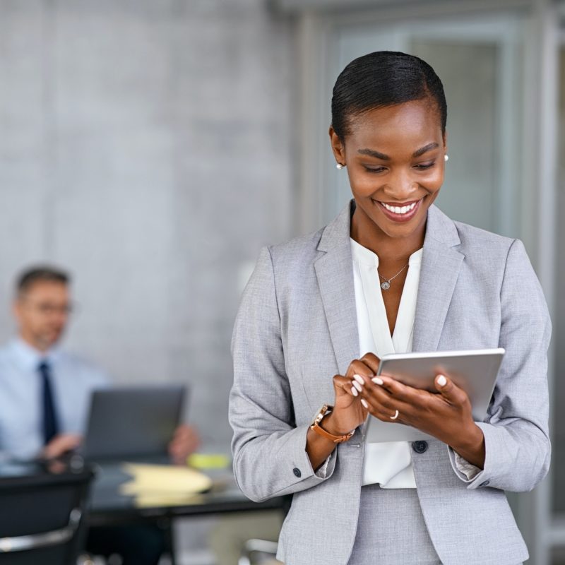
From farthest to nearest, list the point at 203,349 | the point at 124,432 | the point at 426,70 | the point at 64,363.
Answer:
the point at 203,349 > the point at 64,363 > the point at 124,432 > the point at 426,70

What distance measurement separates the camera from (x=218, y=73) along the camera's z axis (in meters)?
9.55

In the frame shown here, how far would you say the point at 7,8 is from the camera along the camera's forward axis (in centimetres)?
875

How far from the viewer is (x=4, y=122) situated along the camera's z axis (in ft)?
28.7

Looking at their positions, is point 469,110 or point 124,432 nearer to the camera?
point 124,432

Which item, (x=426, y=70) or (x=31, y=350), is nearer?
(x=426, y=70)

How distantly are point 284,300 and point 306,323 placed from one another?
56mm

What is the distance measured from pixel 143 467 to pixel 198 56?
3764mm

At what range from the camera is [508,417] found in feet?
8.08

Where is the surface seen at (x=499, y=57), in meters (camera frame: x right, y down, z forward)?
(1.07, -1.11, 8.27)

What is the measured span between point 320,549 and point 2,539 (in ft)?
8.13

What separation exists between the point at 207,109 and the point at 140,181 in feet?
1.96

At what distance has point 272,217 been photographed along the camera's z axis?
9814 millimetres

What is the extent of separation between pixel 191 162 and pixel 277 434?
23.2 feet

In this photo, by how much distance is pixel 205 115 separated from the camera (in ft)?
31.2

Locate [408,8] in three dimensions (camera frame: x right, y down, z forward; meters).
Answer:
(0.66, -1.43, 8.75)

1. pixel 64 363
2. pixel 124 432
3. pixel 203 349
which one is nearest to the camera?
pixel 124 432

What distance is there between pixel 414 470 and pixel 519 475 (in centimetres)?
17

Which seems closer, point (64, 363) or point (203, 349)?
point (64, 363)

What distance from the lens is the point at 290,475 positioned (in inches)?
96.7

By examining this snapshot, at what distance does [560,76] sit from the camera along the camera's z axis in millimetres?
8240

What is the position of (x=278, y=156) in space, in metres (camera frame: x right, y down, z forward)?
(-0.02, -0.74, 9.79)

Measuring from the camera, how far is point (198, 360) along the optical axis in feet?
31.4
